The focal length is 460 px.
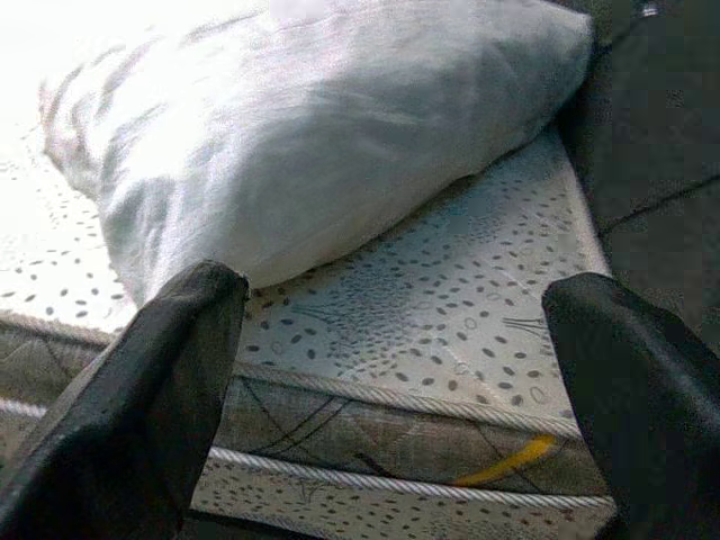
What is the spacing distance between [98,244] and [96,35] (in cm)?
17.0

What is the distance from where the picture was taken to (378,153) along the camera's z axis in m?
0.322

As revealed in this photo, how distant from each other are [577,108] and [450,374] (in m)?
0.402

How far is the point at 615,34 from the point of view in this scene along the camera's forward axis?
478 mm

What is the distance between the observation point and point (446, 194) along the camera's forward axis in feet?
1.562

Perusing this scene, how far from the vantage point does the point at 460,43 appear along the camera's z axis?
39.3 cm

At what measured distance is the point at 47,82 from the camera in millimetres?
395

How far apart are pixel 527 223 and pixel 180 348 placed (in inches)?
16.76

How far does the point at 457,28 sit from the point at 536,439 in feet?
1.107

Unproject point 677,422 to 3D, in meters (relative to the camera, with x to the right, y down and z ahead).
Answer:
(0.043, 0.021, 0.062)

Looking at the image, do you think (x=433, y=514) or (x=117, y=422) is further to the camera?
(x=433, y=514)

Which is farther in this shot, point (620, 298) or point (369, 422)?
point (369, 422)

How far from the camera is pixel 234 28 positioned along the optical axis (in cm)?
33.0

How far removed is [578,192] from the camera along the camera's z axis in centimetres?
48.8

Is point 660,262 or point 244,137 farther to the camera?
point 660,262

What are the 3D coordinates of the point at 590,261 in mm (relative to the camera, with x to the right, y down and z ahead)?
(204, -4, 409)

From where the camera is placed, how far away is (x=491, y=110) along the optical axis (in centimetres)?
42.2

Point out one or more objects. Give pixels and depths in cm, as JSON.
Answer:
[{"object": "pillow", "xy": [315, 125], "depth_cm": 28.3}]
